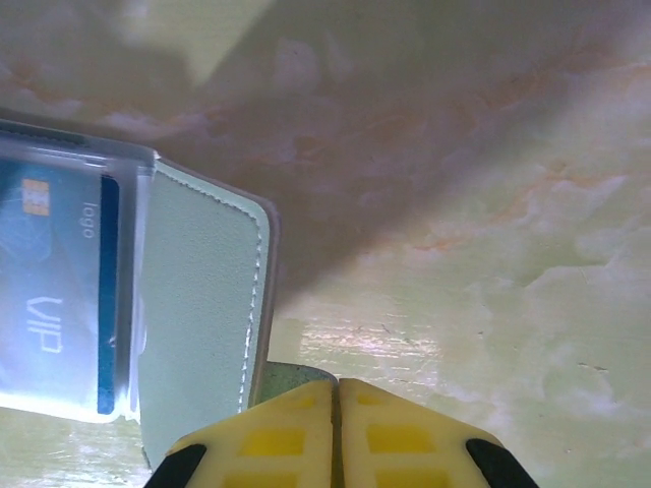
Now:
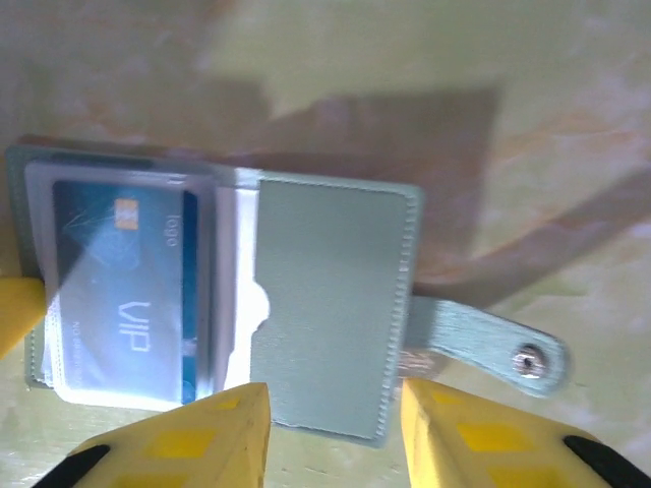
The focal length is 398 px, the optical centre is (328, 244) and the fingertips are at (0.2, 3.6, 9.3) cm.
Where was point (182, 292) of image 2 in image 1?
[99, 290]
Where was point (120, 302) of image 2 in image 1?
[28, 296]
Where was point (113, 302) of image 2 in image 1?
[20, 296]
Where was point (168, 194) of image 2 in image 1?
[84, 178]
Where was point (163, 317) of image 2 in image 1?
[77, 316]
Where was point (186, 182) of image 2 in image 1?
[104, 166]
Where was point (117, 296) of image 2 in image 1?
[25, 289]
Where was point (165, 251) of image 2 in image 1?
[80, 243]
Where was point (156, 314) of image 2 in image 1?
[69, 312]
